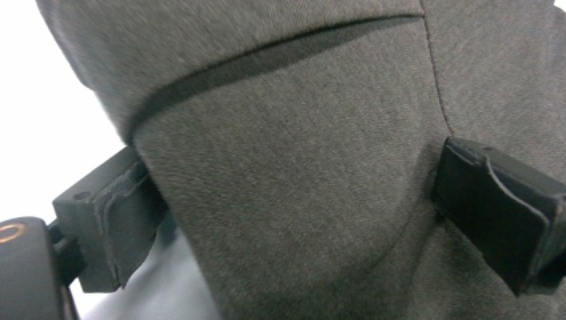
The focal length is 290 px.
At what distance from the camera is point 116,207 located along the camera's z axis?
0.065 metres

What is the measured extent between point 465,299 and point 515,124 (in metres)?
0.064

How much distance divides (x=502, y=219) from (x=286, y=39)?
66mm

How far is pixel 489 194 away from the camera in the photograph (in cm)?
6.9

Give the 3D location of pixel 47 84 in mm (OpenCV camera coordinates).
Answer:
(-80, -26, 97)

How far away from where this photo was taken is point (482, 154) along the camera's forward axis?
74mm

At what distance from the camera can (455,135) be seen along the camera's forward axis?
9.0cm

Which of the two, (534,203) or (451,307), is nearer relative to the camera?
(534,203)

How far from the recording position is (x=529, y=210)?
6.1 cm

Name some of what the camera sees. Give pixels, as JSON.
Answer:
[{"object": "grey cloth", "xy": [294, 194]}]

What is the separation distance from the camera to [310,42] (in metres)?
0.073

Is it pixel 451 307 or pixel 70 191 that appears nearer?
pixel 70 191

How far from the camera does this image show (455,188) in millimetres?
79

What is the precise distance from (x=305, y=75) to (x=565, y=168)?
11.0 centimetres

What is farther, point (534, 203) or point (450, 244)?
point (450, 244)

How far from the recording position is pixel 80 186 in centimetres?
6.4

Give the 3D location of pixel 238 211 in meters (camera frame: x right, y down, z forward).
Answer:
(-0.010, 0.012, 0.066)

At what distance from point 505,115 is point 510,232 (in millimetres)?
57
